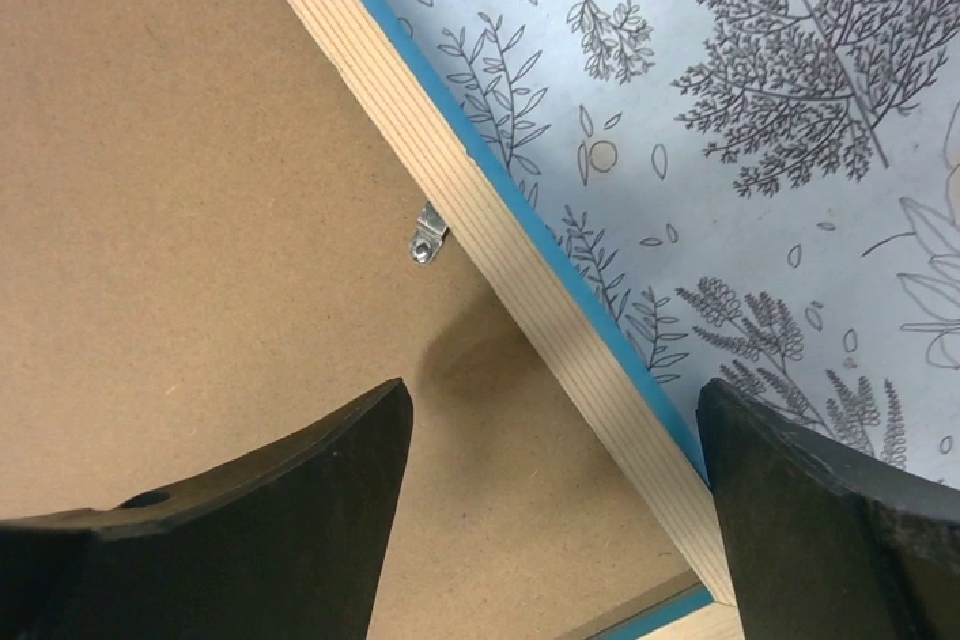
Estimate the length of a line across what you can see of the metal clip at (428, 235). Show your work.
Actual span ≈ 1.4 cm
Opposite edges: (415, 261), (439, 214)
Apparent span = √((439 - 415)² + (261 - 214)²) = 53 px
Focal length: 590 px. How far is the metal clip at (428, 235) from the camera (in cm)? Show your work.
Depth = focal length · actual span / apparent span = 590 · 1.4 / 53 = 15.6 cm
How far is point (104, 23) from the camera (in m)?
0.160
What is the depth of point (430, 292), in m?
0.160
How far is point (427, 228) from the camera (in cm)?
15.6
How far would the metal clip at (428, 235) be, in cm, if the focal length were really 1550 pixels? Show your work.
Depth = focal length · actual span / apparent span = 1550 · 1.4 / 53 = 40.9 cm
